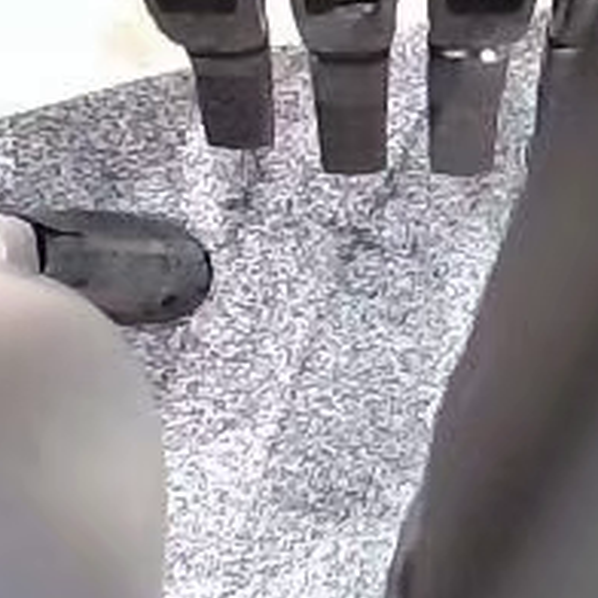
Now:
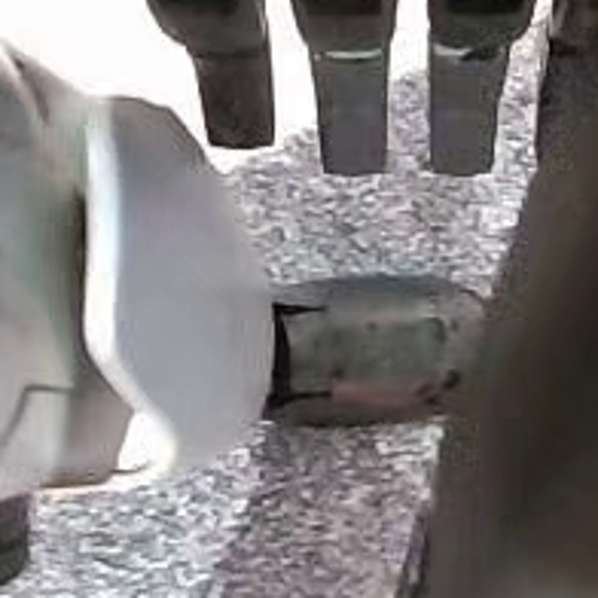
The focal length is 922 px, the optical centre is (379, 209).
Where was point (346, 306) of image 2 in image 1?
[97, 235]
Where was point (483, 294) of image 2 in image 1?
[202, 241]
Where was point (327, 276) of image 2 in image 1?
[85, 206]
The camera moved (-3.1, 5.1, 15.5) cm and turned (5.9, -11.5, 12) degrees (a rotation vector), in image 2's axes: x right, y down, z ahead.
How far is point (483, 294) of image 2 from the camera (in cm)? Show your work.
Same point in image 1: (202, 241)
Lens distortion: small
With the camera's turn undone = (202, 241) rotated by (-5.9, 11.5, -12) degrees = (407, 352)
Shift in x = 407 − 483 = -76 px
Pixels from centre = 407 − 379 = 28 px
Depth = (focal length × move right − pixels from centre × move ahead) ÷ shift = (922 × (-3.1) − 28 × 15.5) ÷ (-76) = (-2858.2 − 434) ÷ (-76) = -3292.2 ÷ (-76) = 43.3 cm
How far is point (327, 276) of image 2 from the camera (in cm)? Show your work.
Same point in image 1: (85, 206)
Lens distortion: small
With the camera's turn undone = (85, 206) rotated by (-5.9, 11.5, -12) degrees = (292, 339)
Shift in y = 339 − 276 = 63 px
Pixels from centre = 339 − 209 = 130 px
Depth = (focal length × move down − pixels from centre × move ahead) ÷ shift = (922 × 5.1 − 130 × 15.5) ÷ 63 = (4702.2 − 2015) ÷ 63 = 2687.2 ÷ 63 = 42.7 cm
